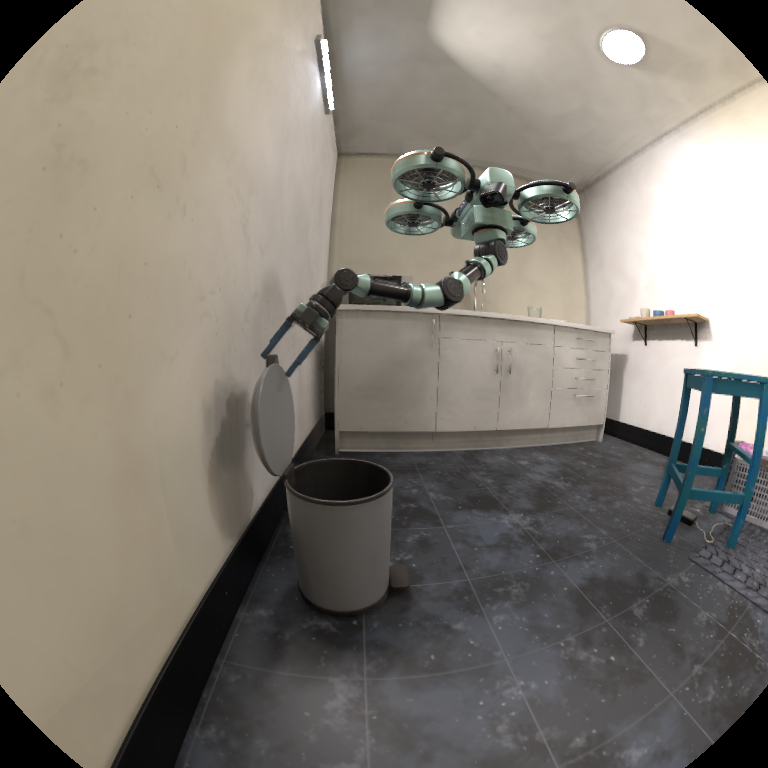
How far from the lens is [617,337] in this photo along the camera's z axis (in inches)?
79.39

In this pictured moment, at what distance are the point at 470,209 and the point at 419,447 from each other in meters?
1.430

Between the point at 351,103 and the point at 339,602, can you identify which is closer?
the point at 339,602

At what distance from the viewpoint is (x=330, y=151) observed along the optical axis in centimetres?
173.4

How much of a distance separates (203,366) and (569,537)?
123.3 centimetres

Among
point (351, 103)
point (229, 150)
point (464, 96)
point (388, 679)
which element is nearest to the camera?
point (388, 679)

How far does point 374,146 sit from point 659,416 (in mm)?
3230

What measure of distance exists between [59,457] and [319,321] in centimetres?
54.5

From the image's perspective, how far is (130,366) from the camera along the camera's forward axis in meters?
0.296

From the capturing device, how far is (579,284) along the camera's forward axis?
2.379 meters

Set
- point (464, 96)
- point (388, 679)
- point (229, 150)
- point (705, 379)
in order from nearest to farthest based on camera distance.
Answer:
1. point (388, 679)
2. point (229, 150)
3. point (705, 379)
4. point (464, 96)

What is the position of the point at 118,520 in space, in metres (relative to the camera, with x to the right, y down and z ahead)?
(-0.346, 0.178, 0.242)

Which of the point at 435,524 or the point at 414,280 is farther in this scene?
the point at 414,280

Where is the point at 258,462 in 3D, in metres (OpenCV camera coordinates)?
(-0.386, 0.242, 0.828)

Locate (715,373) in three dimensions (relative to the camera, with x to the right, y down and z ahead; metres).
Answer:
(1.113, -0.035, 0.529)

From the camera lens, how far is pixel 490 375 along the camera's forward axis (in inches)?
70.73

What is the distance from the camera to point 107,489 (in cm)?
23.4

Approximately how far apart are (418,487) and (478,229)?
1.135 metres

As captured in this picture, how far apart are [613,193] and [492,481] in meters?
2.768

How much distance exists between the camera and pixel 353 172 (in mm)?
2144

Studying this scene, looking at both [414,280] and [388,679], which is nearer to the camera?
[388,679]

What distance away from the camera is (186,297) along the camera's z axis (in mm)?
427

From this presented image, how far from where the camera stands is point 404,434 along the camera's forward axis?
73.42 inches
